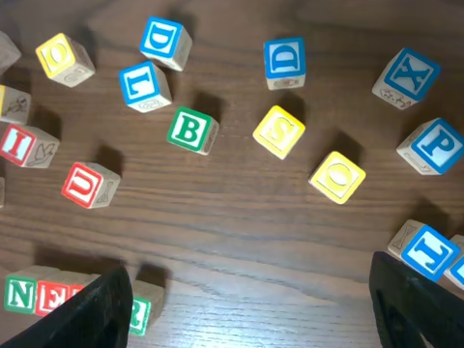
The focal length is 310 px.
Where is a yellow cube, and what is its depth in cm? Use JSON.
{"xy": [277, 133], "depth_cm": 23.7}
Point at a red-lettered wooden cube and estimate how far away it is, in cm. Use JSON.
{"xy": [28, 146], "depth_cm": 26.7}
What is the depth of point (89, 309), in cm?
7.2
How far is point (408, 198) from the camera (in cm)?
25.0
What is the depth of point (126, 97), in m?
0.255
